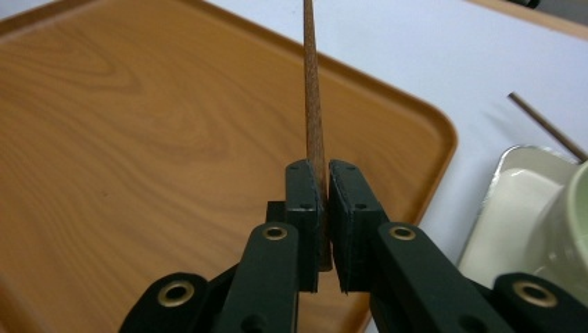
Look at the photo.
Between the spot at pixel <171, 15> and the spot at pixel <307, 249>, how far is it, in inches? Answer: Approx. 12.4 in.
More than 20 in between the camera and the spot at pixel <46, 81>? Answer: No.
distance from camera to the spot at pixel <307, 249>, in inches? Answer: Approx. 3.1 in.
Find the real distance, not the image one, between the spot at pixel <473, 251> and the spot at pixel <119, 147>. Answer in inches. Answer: Approx. 9.2 in.
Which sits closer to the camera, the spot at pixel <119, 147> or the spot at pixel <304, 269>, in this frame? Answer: The spot at pixel <304, 269>.
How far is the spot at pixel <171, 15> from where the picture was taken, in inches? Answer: Approx. 12.1 in.
